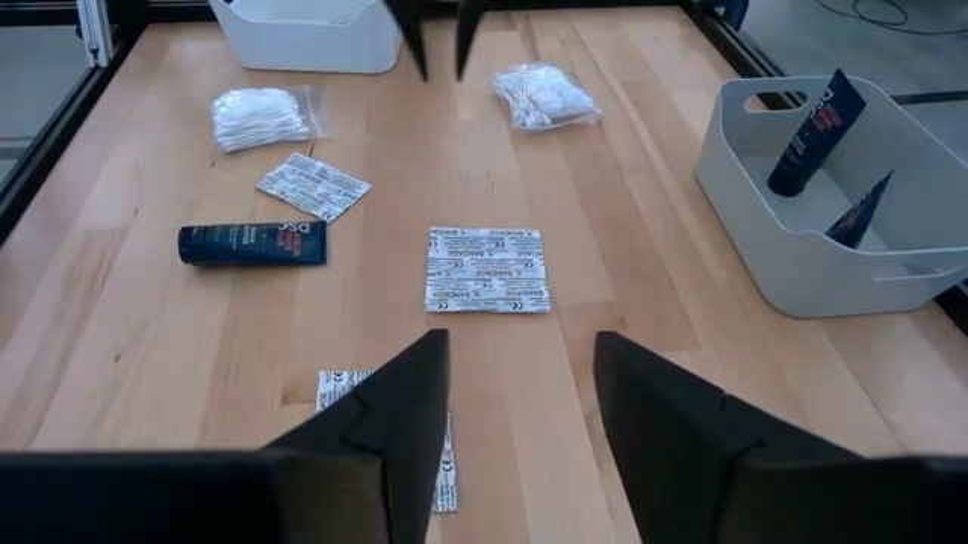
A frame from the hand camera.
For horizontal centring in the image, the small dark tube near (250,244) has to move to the right.
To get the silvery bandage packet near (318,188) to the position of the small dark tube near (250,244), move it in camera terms 2.9 centimeters left, 5.3 centimeters down and 6.6 centimeters back.
